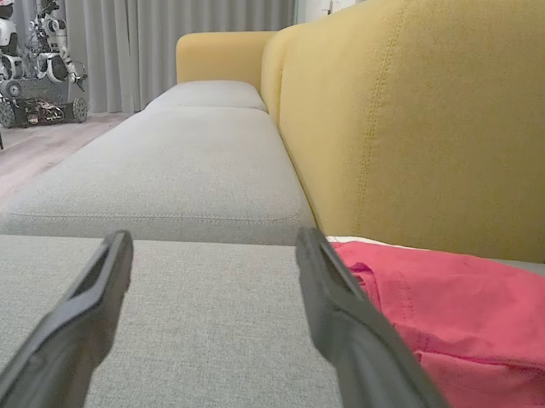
Question: The red garment at pixel 504,350 — depth, in inches?
Answer: 8.8 inches.

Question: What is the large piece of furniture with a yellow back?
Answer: A sofa

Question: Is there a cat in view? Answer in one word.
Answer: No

Question: Of pixel 205,126 and pixel 24,220, which sits deeper in the scene?
Answer: Pixel 205,126.

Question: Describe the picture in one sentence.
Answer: A gripper is held over a grey and yellow sofa with a pinkish-red cloth item on it, while robotic equipment stands near grey curtains in the background.

Question: Tell me the distance between the camera and pixel 440,23. Answer in inches.
Answer: 20.6 inches.

